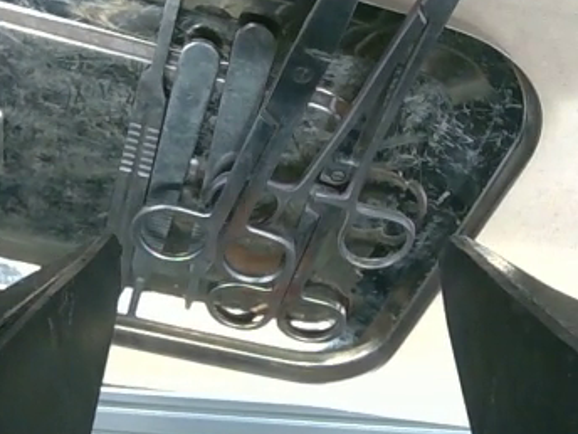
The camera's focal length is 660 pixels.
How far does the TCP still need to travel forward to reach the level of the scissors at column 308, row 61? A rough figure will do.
5cm
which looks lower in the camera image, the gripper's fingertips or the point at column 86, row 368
the point at column 86, row 368
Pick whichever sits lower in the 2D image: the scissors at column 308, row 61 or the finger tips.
the finger tips
